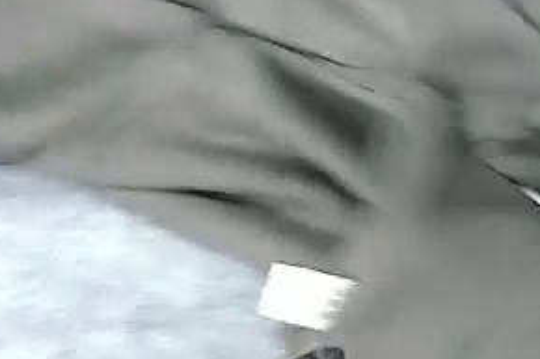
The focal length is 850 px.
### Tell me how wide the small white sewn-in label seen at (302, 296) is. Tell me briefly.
About 2.3 centimetres, judging by the image.

